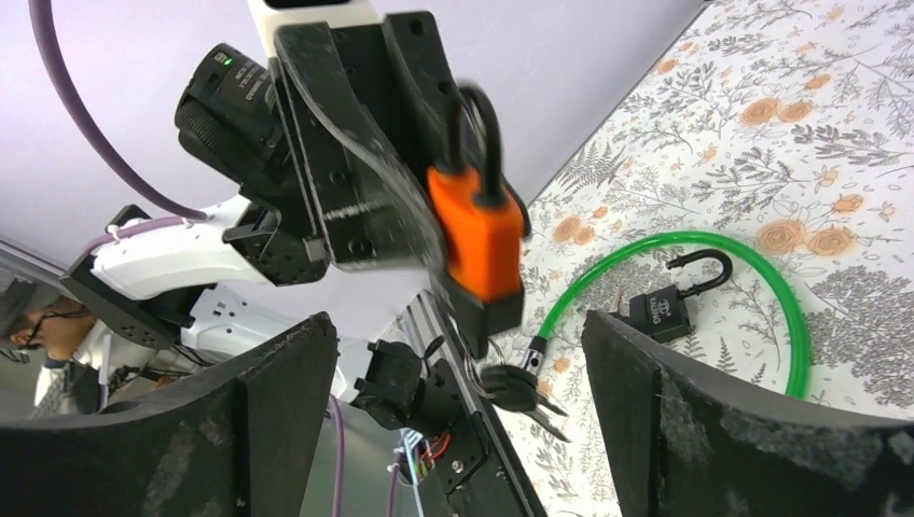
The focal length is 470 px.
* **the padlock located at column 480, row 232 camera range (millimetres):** 125
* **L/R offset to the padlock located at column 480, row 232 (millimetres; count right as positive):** 6
